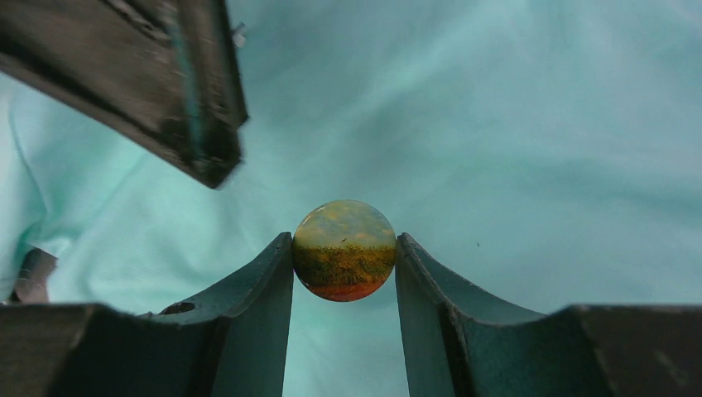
> If I'm looking through this camera, how far away is pixel column 161, row 303?
About 0.19 meters.
> From where this photo was taken, how far away is the round brooch @ column 343, row 248?
About 0.14 meters.
> distance camera pixel column 267, row 136
About 0.22 meters.
> Tell me the distance from the viewpoint to pixel column 215, row 305.
About 0.08 meters.
